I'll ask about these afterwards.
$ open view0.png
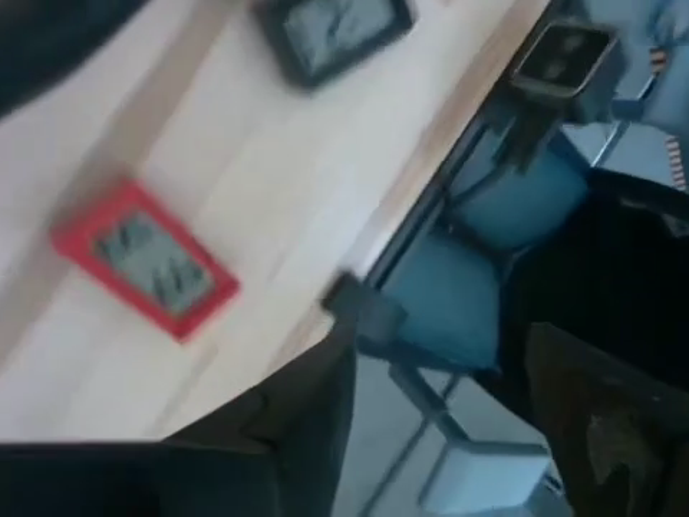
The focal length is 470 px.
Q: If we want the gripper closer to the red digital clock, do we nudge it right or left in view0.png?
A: Left
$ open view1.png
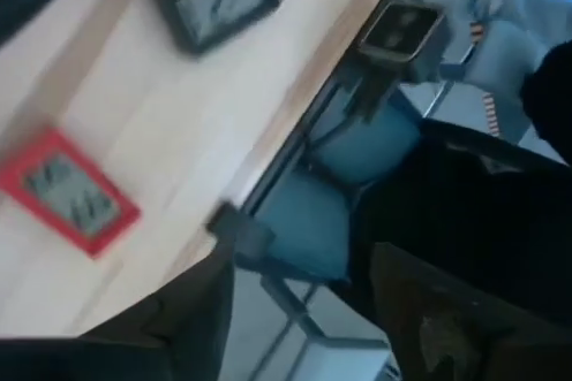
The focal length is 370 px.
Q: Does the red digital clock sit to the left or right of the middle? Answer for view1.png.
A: Left
